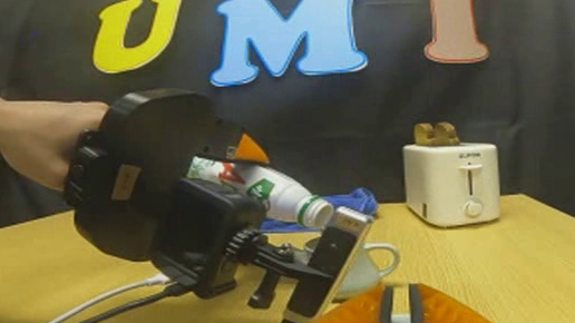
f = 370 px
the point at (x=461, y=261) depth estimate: 14.3 inches
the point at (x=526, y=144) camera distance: 25.5 inches
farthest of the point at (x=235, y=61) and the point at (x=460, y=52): the point at (x=235, y=61)
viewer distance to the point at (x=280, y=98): 30.6 inches
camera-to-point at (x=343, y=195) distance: 30.5 inches
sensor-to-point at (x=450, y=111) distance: 27.5 inches
